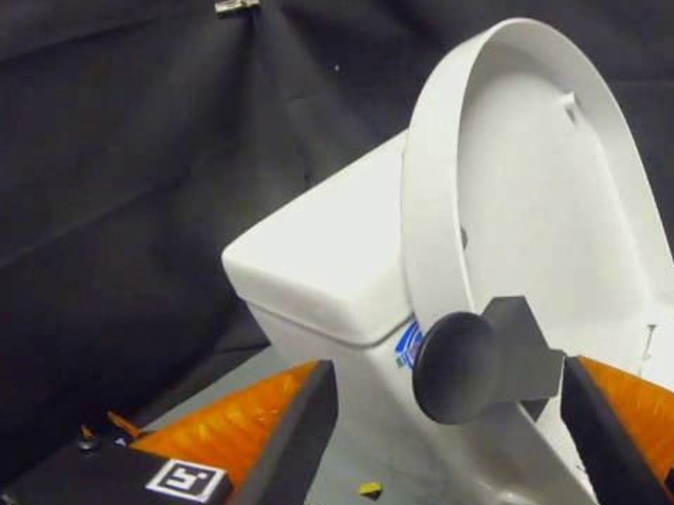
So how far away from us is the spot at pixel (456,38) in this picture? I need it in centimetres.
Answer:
81.6 cm.
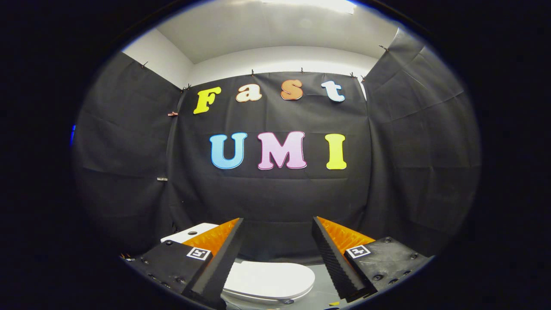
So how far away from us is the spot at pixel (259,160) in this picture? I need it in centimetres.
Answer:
108.2 cm.
